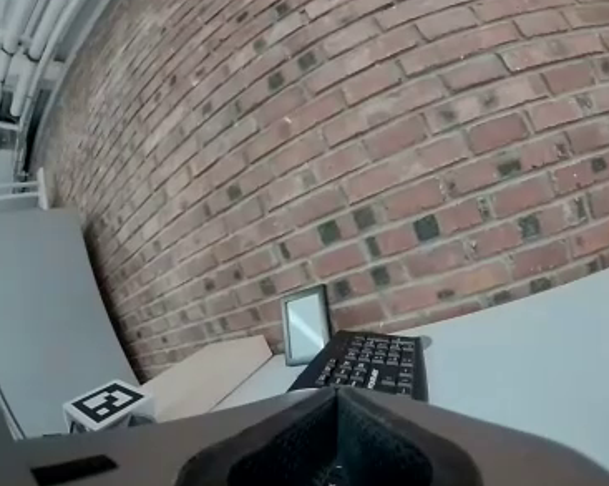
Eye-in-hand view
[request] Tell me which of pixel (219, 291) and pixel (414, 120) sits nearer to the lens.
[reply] Pixel (414, 120).
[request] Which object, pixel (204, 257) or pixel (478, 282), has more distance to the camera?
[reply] Pixel (204, 257).
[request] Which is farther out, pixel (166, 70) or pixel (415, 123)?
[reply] Pixel (166, 70).
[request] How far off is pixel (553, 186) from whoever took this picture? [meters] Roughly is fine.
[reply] About 0.31 metres.
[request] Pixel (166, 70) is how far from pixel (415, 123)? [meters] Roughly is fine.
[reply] About 0.75 metres.
